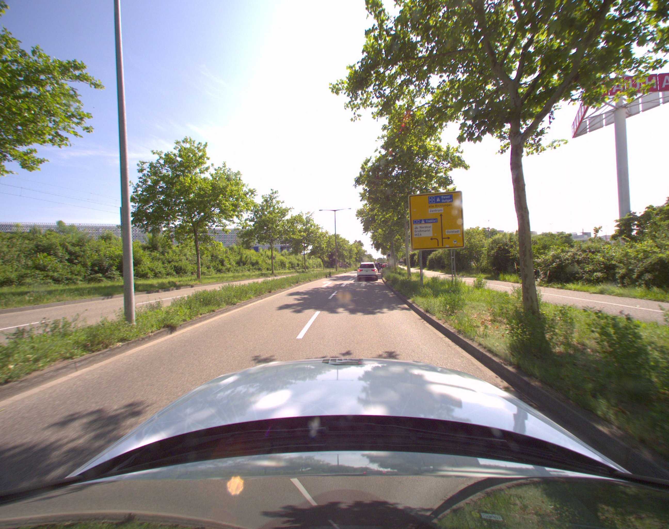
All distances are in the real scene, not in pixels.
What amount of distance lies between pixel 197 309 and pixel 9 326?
205 inches

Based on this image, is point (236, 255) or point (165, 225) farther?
point (236, 255)

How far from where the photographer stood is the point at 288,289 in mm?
14913

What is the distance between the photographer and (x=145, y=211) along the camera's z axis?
62.3 ft

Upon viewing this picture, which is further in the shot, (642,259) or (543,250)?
(543,250)

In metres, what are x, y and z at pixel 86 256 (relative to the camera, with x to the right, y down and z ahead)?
(-27.55, -0.75, 27.26)

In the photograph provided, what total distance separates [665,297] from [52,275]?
3855 cm

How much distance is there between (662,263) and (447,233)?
7.61 meters

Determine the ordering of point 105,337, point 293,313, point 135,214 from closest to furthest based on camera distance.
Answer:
point 105,337
point 293,313
point 135,214

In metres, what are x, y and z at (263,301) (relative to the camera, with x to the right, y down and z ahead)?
(-3.17, 1.61, 10.55)

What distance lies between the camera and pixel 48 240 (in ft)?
81.2

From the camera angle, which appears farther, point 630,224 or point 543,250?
point 630,224

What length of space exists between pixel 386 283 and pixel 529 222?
12459 millimetres

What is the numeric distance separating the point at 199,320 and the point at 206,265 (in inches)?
1515

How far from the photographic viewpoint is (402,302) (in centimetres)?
986

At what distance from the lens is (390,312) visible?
785 centimetres

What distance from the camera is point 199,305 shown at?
691cm

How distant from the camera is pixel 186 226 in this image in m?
24.4

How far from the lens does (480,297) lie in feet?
30.0

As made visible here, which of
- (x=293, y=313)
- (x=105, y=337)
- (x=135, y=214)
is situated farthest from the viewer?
(x=135, y=214)

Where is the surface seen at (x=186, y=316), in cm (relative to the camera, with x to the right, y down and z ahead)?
(-388, 134, 637)

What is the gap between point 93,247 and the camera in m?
29.0

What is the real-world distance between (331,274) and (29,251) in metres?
30.0
